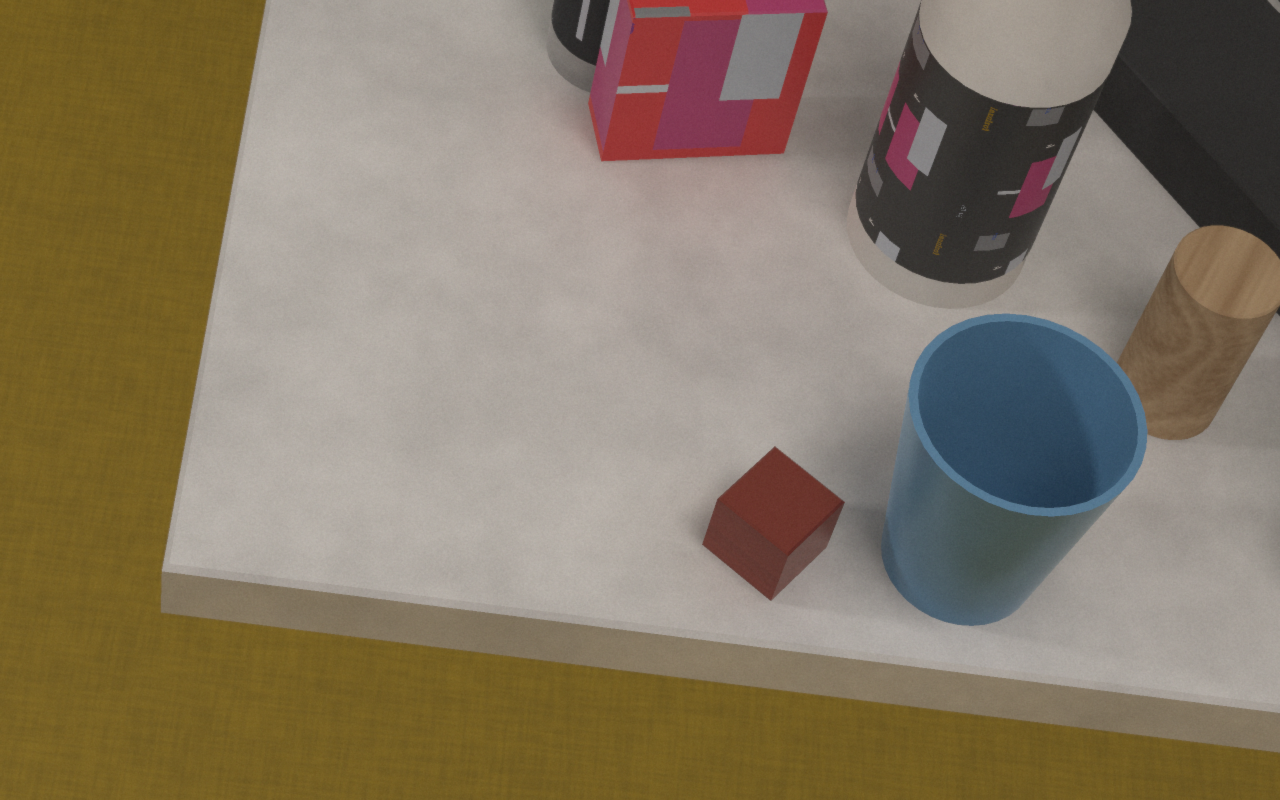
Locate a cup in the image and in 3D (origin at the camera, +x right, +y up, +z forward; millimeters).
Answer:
(1013, 444), at (124, -15, 897)

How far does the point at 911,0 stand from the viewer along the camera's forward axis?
1.055m

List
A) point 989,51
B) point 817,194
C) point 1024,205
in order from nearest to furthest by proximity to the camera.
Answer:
point 989,51 → point 1024,205 → point 817,194

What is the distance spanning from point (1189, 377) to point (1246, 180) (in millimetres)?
102

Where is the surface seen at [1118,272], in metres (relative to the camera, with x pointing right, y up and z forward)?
(0.176, 0.047, 0.992)

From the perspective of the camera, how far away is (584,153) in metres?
0.984

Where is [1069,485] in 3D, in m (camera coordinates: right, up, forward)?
(0.141, -0.028, 0.884)

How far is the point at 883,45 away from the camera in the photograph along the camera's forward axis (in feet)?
3.408

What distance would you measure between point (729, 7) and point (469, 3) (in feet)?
0.429

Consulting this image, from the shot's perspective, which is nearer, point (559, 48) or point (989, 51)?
point (989, 51)

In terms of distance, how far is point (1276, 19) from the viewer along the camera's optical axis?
1.033 m

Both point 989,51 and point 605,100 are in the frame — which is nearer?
point 989,51

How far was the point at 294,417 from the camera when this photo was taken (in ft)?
2.947

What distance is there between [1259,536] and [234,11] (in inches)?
44.54

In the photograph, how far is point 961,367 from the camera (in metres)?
0.869

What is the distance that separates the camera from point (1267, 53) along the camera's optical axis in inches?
40.24

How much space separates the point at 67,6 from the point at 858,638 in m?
1.152

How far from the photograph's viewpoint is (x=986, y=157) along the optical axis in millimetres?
901

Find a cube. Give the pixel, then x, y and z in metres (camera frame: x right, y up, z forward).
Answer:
[772, 523], at (0.043, -0.040, 0.868)
